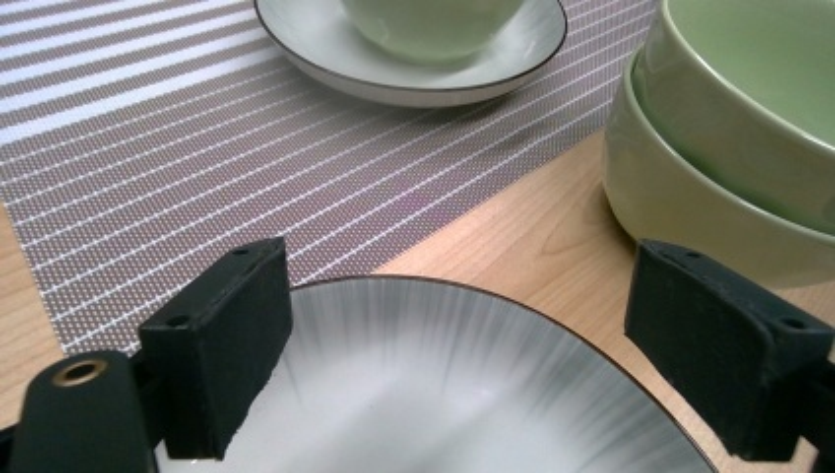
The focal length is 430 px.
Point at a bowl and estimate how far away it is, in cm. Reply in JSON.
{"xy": [674, 207], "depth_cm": 15.0}
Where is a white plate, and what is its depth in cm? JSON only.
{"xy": [308, 24], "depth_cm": 25.6}
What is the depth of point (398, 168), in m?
0.21
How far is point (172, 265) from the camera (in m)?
0.17
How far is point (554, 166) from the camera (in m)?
0.22
